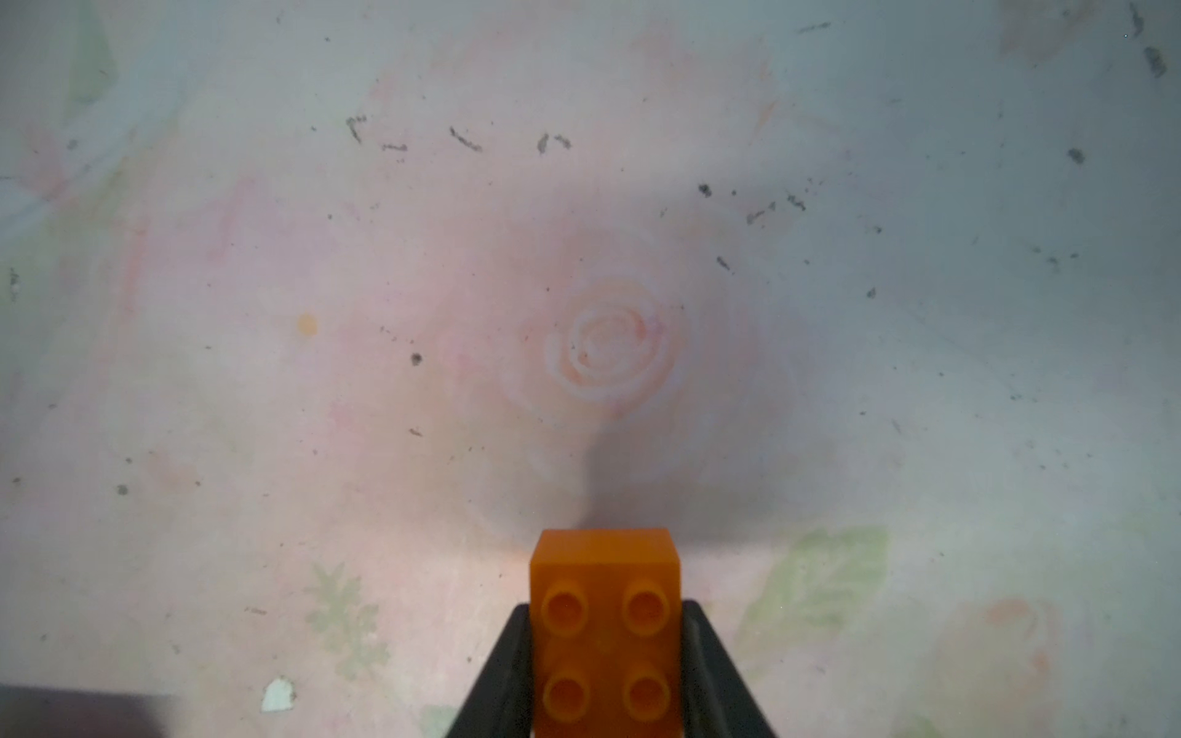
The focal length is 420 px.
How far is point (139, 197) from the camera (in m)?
0.121
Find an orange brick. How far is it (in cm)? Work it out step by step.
Pixel: (604, 577)
Edge pixels: (533, 634), (680, 633)
Apparent size = √((680 − 533)² + (634 − 633)²) = 147 px
Real size ≈ 2.8 cm
Depth = focal length × real size / apparent size = 420 × 2.8 / 147 = 8.0 cm
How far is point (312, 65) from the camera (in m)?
0.119
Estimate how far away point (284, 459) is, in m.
0.125
